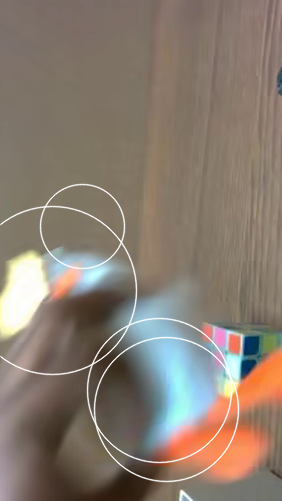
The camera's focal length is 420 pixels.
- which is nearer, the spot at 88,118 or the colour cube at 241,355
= colour cube at 241,355
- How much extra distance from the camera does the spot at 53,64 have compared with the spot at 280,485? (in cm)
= 26.2
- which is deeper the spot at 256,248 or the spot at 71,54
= spot at 71,54
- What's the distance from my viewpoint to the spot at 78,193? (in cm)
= 60.1
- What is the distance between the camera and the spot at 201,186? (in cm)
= 49.0
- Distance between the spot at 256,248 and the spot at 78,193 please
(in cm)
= 29.7
